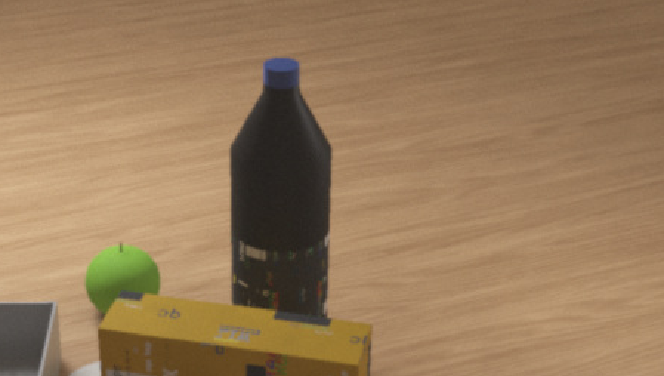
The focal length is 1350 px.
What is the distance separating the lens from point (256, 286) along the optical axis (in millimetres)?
1188

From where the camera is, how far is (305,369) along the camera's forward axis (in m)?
1.050

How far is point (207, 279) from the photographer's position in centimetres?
141.9

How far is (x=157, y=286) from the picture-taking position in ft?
4.380

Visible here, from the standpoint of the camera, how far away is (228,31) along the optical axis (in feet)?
6.725

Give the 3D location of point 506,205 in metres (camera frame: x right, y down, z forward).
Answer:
(0.201, 0.020, 1.581)

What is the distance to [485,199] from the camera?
1.593 m

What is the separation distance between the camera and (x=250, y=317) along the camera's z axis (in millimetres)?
1093

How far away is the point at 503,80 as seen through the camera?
190.4 centimetres

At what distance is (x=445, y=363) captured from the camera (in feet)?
4.252
